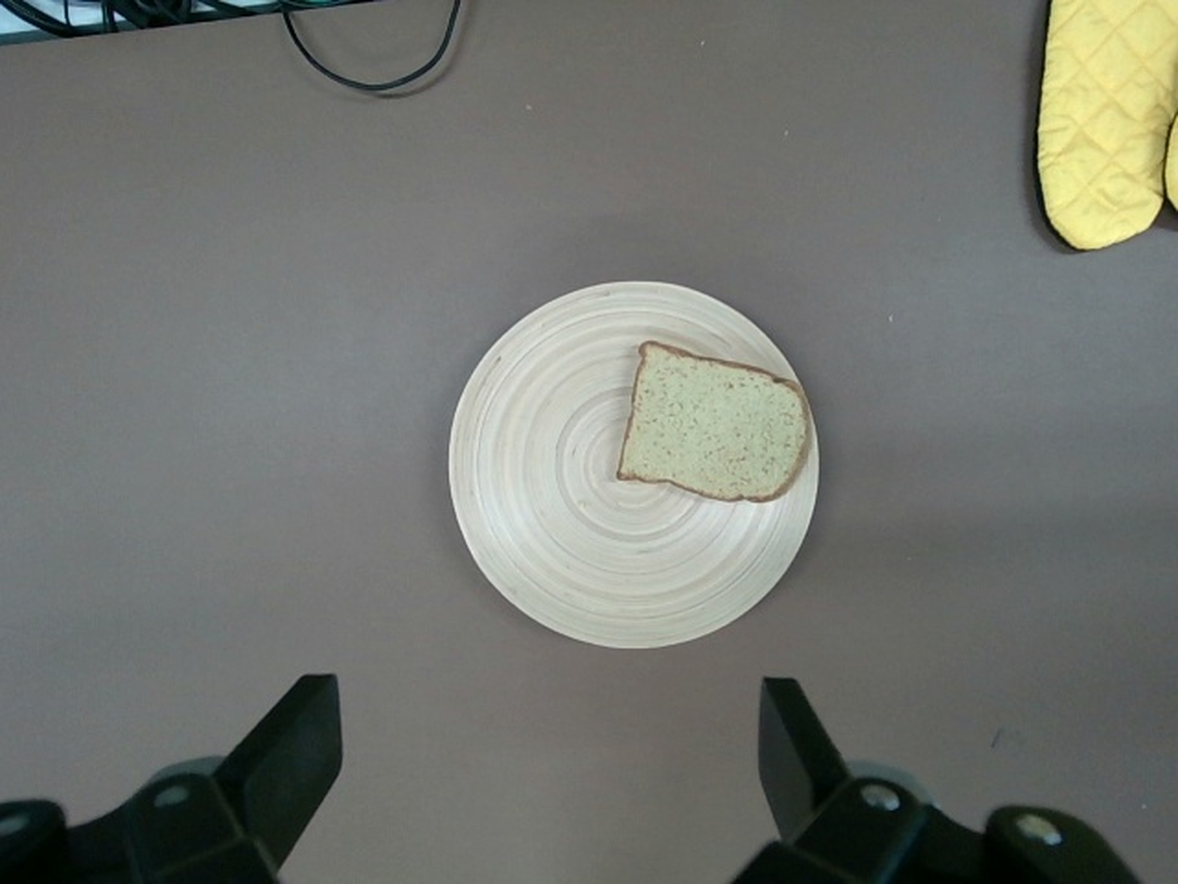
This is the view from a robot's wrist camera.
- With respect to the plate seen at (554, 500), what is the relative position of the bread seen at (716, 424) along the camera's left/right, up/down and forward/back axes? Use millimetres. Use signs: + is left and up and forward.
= (-131, 63, -40)
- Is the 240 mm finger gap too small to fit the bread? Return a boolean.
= false
